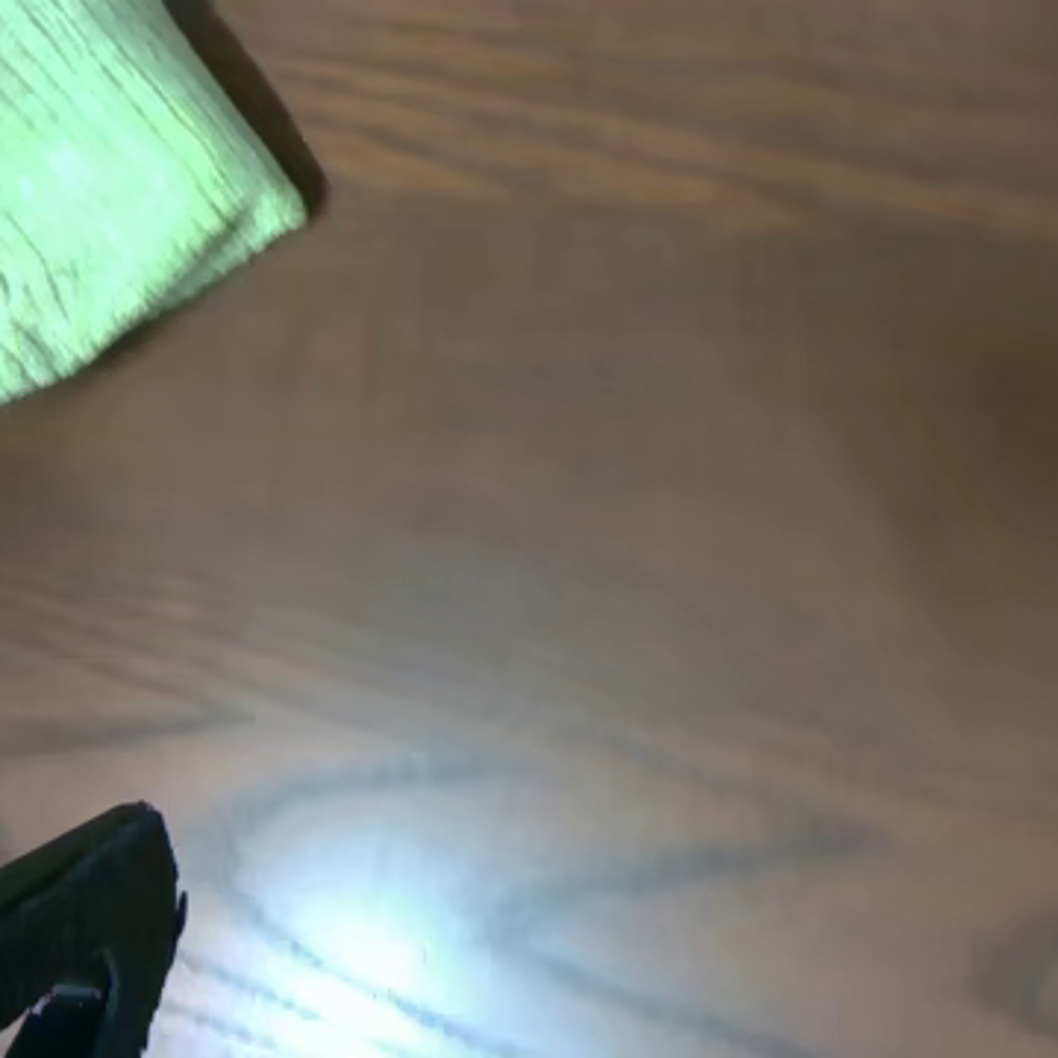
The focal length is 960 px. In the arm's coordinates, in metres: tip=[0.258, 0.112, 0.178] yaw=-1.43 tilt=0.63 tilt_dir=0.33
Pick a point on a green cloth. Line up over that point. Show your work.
Green cloth: pixel (27, 186)
Where the gripper would land: (712, 767)
Offset right in the image ≈ -0.218 m
Offset up in the image ≈ 0.180 m
Image right, in the arm's axes = (cos(yaw), sin(yaw)) = (cos(-1.43), sin(-1.43)) = (0.140, -0.990)
Image up, in the arm's axes = (-sin(yaw), cos(yaw)) = (0.990, 0.140)
Move = offset right · image right + offset up · image up = -0.218 · (0.140, -0.990) + 0.180 · (0.990, 0.140) = (0.148, 0.241) m
Goal = tip + move = (0.258, 0.112) + (0.148, 0.241) = (0.406, 0.353) m
Distance to move = √(0.148² + 0.241²) = 0.283 m
Lined up already (within 0.02 m)? 0.283 ≥ 0.02, so no
